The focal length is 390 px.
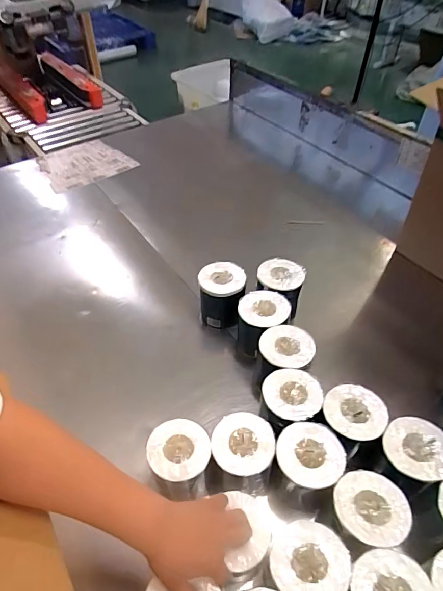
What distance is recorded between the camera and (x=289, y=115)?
1.47 m

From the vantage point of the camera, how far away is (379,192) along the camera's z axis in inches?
50.01

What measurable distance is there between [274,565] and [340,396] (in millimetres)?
261

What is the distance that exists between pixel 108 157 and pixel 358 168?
2.674ft

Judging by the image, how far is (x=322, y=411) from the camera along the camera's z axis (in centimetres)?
59.1

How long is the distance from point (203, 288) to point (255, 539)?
455 mm

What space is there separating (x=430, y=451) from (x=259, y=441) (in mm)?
234

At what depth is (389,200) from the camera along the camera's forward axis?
1.25 meters

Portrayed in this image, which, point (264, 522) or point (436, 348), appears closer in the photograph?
point (264, 522)

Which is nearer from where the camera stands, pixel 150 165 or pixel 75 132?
pixel 150 165

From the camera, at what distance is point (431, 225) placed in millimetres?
916

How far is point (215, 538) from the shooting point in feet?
1.36

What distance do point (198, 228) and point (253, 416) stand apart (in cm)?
105.0

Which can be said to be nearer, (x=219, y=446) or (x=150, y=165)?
(x=219, y=446)

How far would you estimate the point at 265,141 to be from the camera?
1579 mm

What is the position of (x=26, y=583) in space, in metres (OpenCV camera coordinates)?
(-0.159, 0.233, 0.293)

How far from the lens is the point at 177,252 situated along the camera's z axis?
1.58 meters

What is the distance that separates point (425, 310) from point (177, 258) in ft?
3.10

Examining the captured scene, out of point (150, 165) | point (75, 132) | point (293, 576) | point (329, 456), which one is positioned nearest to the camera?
point (293, 576)

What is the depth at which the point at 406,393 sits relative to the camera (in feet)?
2.76

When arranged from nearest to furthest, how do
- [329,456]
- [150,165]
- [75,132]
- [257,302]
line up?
1. [329,456]
2. [257,302]
3. [150,165]
4. [75,132]

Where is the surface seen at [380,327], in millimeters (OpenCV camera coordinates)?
(378, 79, 960)

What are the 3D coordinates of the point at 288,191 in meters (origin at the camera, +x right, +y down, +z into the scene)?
(0.228, -0.355, 1.405)
